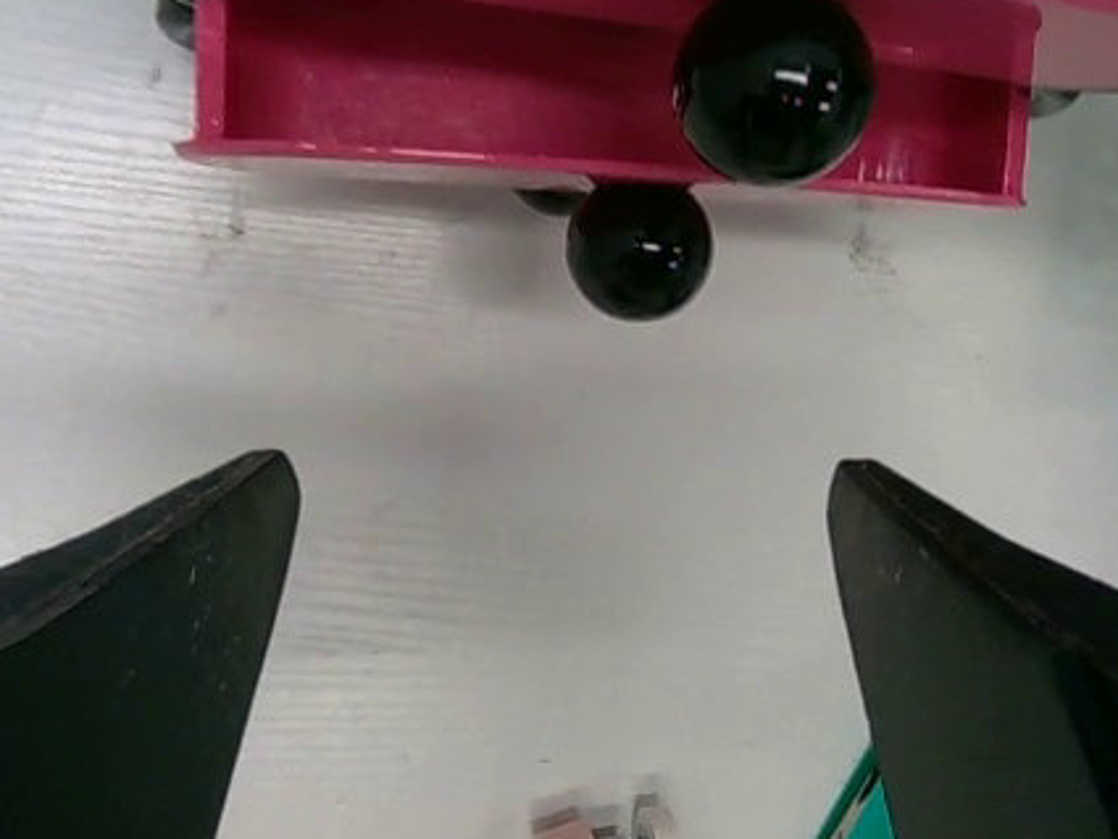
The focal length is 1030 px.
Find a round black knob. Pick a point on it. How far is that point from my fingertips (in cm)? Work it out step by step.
Where the fingertips would meet: at (561, 476), depth ≈ 14.9 cm
Round black knob: at (777, 64), depth ≈ 14.2 cm
Ahead = object depth − fingertip depth = 14.2 − 14.9 = -0.7 cm
Right of the fingertips ≈ 3.0 cm
Down from the fingertips ≈ -5.8 cm
Straight-line distance = √(ahead² + right² + down²) = √((-0.7)² + 3.0² + (-5.8)²) = 6.6 cm
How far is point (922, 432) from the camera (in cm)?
34.5
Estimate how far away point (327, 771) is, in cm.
29.6
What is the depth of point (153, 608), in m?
0.104
